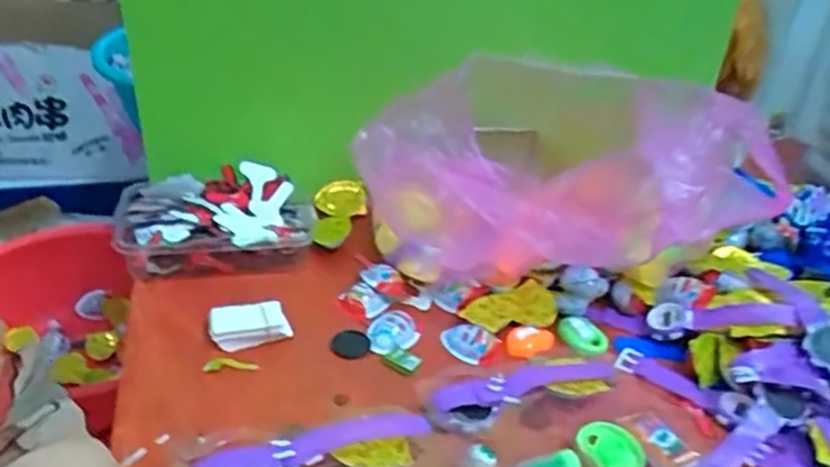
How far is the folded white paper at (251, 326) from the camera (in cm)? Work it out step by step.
Edges: (208, 333), (285, 314)
Actual span ≈ 6.2 cm
Apparent span = sqrt((285 - 208)^2 + (333 - 314)^2) = 79 px
Focal length ≈ 690 px
Depth = focal length * actual span / apparent span = 690 * 6.2 / 79 = 54.2 cm
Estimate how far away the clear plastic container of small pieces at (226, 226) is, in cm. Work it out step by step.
Edges: (114, 229), (316, 215)
Actual span ≈ 18.6 cm
Apparent span = sqrt((316 - 114)^2 + (229 - 215)^2) = 202 px
Depth = focal length * actual span / apparent span = 690 * 18.6 / 202 = 63.5 cm
